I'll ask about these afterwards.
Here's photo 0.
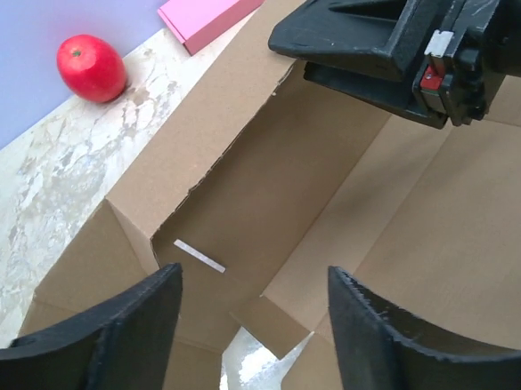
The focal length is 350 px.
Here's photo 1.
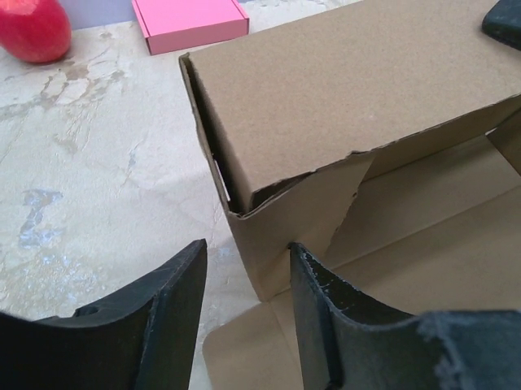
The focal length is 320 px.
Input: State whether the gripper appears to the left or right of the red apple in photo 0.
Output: Right.
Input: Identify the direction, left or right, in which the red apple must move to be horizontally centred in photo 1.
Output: Right.
